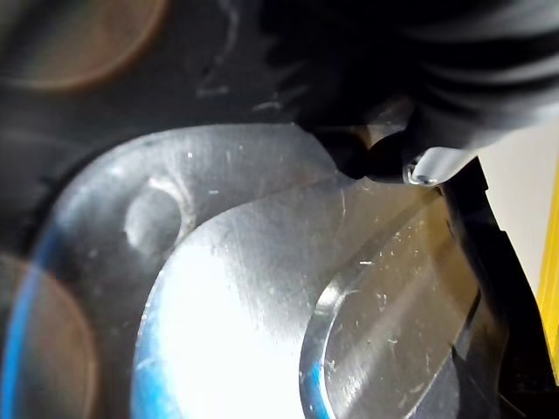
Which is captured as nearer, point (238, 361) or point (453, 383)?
point (238, 361)

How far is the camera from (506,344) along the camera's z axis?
15.9cm

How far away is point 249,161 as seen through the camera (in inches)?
4.35

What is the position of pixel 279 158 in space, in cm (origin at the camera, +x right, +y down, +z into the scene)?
(-0.3, -2.5, 11.4)

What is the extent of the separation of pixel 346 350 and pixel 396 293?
4.3 cm

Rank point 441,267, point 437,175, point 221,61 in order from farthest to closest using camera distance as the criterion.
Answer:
point 441,267, point 221,61, point 437,175

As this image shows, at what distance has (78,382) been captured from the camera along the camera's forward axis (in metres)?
0.066

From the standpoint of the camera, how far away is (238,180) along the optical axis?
10.2 cm

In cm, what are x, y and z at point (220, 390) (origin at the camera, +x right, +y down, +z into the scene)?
(-1.8, 4.6, 7.0)

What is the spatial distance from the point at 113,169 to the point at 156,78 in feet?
0.124

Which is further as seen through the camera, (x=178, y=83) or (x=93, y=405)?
(x=178, y=83)

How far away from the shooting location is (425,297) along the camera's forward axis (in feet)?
0.408

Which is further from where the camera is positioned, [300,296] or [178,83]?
[178,83]

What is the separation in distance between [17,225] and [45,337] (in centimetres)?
3.0

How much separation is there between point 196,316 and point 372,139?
8.6 cm

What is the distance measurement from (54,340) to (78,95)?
0.240 ft

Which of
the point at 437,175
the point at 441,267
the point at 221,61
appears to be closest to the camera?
the point at 437,175

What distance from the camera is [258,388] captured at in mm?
71

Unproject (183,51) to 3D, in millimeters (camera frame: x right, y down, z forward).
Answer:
(-32, -51, 82)

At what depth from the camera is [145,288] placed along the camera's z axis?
77 millimetres

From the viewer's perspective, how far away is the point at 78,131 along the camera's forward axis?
0.291 feet

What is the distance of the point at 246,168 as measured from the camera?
4.24 inches

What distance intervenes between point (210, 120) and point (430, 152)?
8.6 cm
